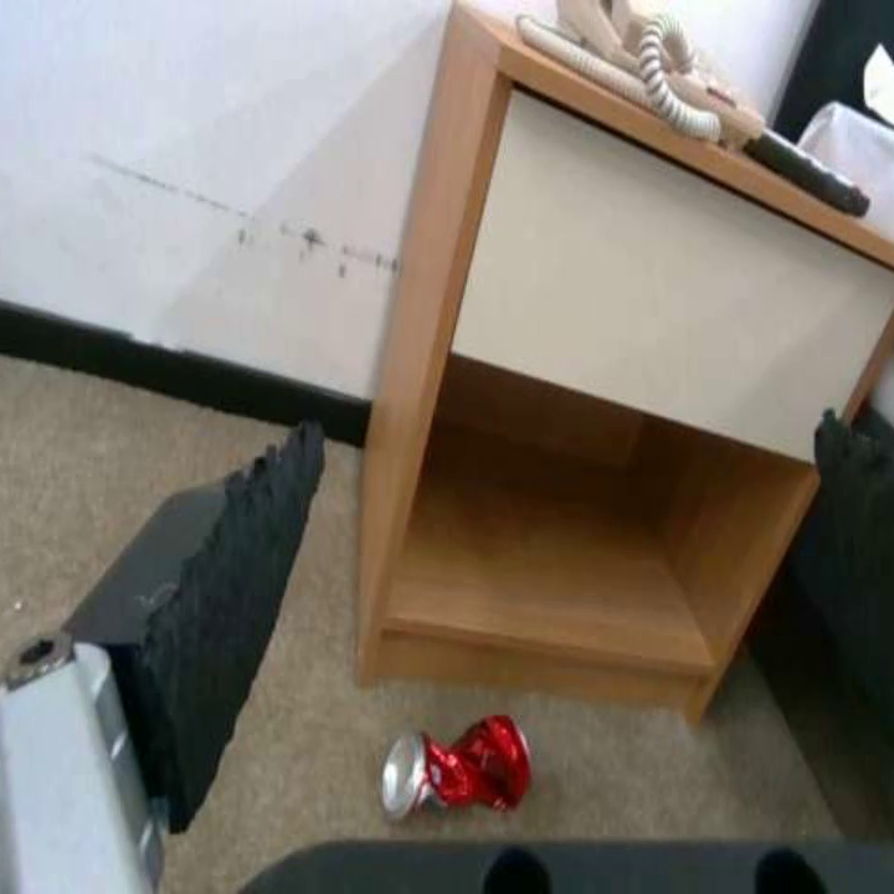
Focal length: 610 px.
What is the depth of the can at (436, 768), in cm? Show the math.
Actual size ≈ 13.0 cm
Opposite edges: (380, 773), (530, 760)
Apparent size = √((530 − 380)² + (773 − 760)²) = 151 px
Distance = focal length × actual size / apparent size = 610 × 13.0 / 151 = 52.5 cm
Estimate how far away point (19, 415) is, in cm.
65.4
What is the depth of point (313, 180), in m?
0.696
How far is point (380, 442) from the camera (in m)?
0.671
